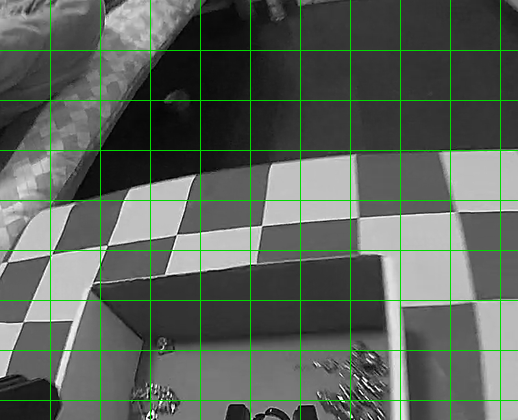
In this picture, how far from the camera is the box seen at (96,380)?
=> 229 millimetres
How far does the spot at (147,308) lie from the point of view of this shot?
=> 254 millimetres
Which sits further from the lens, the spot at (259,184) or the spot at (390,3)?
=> the spot at (390,3)
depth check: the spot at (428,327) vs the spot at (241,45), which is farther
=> the spot at (241,45)
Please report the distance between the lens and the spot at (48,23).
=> 554 millimetres
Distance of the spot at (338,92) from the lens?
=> 1333 millimetres
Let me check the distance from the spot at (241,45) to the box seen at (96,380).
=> 1826 millimetres
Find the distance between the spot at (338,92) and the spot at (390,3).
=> 945 millimetres
